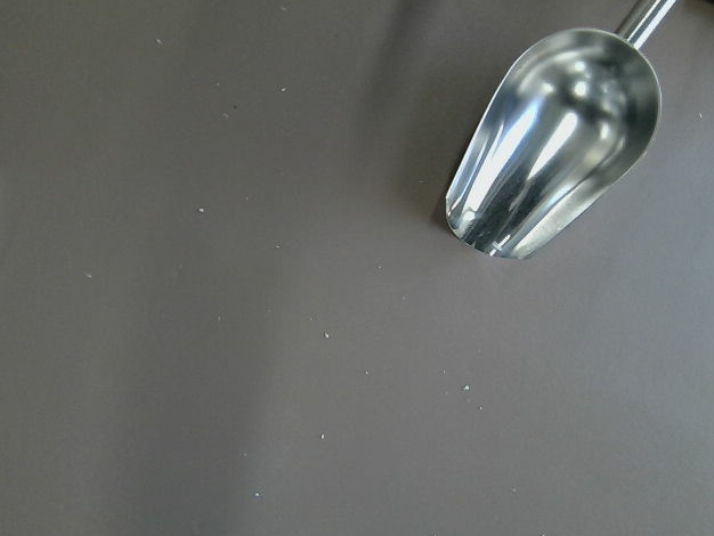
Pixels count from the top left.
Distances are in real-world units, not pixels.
The distance from the spot at pixel (541, 452) to the spot at pixel (357, 411) is 5 inches.
The estimated distance from the spot at pixel (441, 71) to the spot at pixel (46, 472) is 15 inches.
The distance of the spot at pixel (270, 334) from the spot at pixel (440, 58) is about 8 inches.
In camera coordinates, the spot at pixel (46, 472) has a depth of 14 inches.
